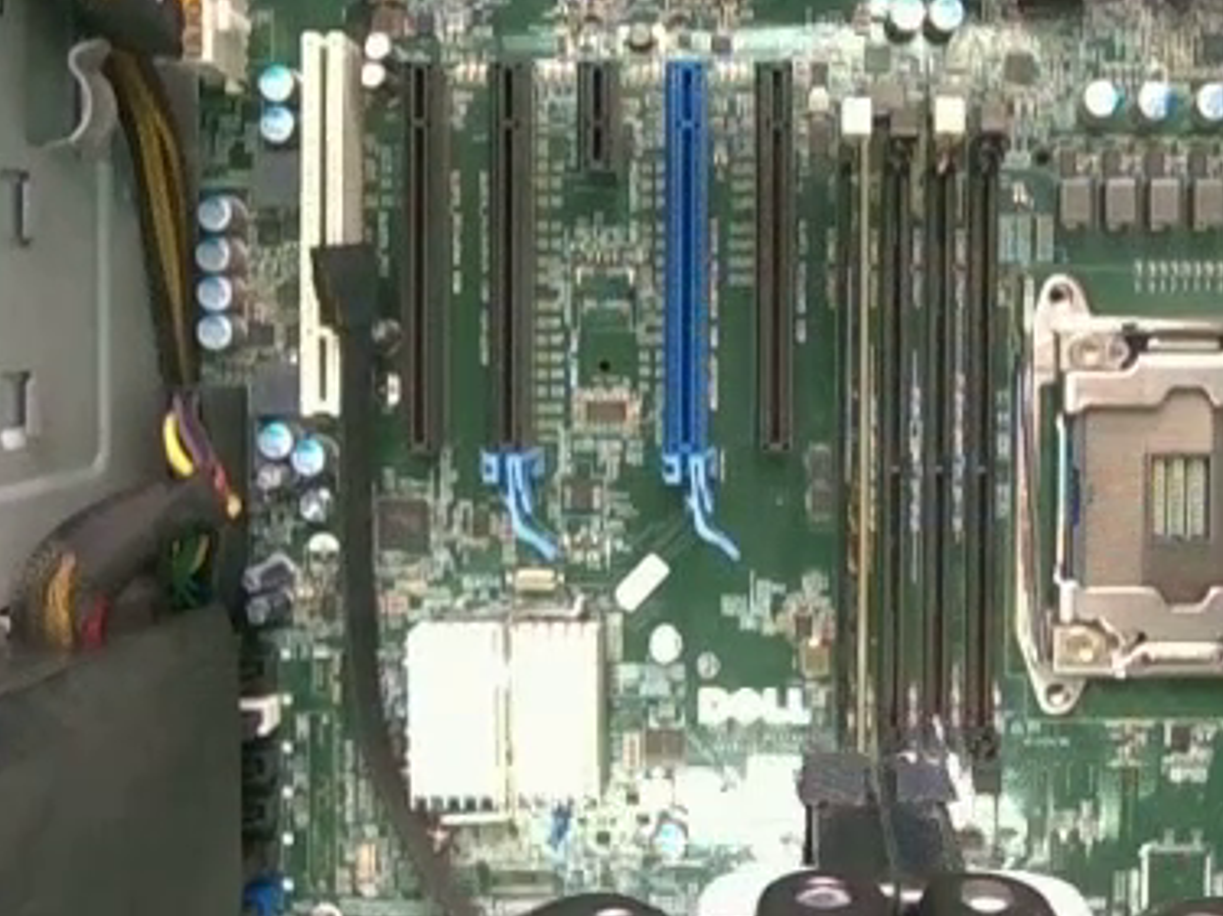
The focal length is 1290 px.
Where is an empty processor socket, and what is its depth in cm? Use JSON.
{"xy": [1185, 497], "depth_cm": 30.5}
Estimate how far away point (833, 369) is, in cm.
30.6
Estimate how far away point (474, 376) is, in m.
0.305
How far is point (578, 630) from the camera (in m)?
0.301
